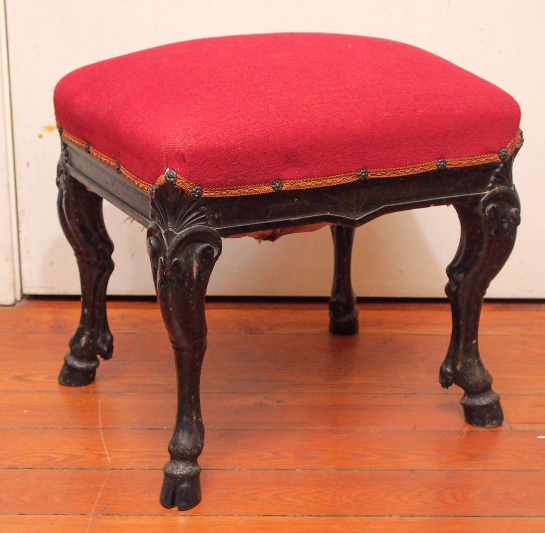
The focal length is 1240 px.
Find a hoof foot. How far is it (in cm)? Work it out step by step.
Pixel: (180, 492)
Endpoints: (159, 497), (200, 488)
Size in the image = sqrt((200 - 159)^2 + (497 - 488)^2) = 42 px
True size: about 4.7 cm
Distance = focal length * true size / size in the image = 1240 * 4.7 / 42 = 138.8 cm
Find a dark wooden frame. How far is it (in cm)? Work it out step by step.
Pixel: (227, 217)
Endpoints: (83, 282), (508, 253)
Size in the image = sqrt((508 - 83)^2 + (282 - 253)^2) = 426 px
True size: about 49.4 cm
Distance = focal length * true size / size in the image = 1240 * 49.4 / 426 = 143.8 cm
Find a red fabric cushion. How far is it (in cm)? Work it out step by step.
Pixel: (283, 112)
Endpoints: (58, 112), (519, 112)
Size in the image = 519 - 58 = 461 px
True size: about 51.2 cm
Distance = focal length * true size / size in the image = 1240 * 51.2 / 461 = 137.7 cm
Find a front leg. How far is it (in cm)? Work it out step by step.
Pixel: (185, 326)
Endpoints: (180, 189), (185, 508)
Size in the image = sqrt((185 - 180)^2 + (508 - 189)^2) = 319 px
True size: about 34.3 cm
Distance = focal length * true size / size in the image = 1240 * 34.3 / 319 = 133.3 cm
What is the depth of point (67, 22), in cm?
189.6
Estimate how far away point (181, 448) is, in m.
1.407
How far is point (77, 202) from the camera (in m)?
1.593
